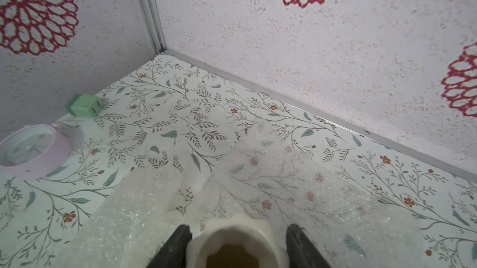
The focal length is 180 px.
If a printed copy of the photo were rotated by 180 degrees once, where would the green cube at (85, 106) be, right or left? Right
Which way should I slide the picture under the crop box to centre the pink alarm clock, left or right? Right
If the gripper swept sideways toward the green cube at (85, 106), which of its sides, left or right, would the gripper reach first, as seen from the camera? Right
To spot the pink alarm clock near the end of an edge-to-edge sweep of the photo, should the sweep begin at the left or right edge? Right
